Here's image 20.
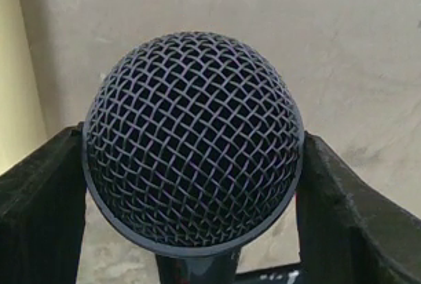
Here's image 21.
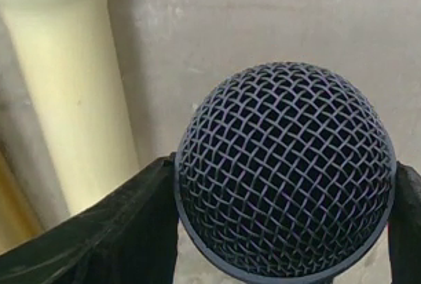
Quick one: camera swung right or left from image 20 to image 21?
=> left
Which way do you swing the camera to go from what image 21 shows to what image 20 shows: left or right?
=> right
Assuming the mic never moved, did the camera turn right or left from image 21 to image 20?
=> right
